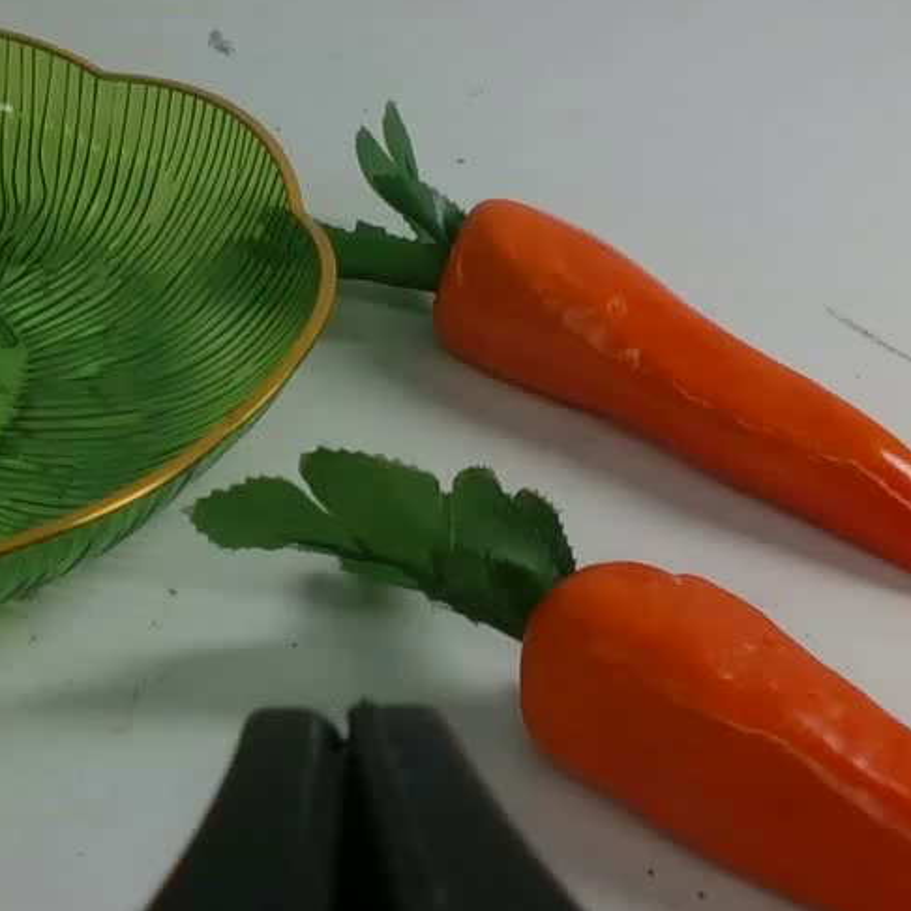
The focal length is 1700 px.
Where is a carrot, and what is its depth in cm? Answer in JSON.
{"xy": [690, 713], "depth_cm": 29.6}
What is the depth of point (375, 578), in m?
0.338
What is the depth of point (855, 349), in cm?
45.2
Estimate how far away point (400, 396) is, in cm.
42.9
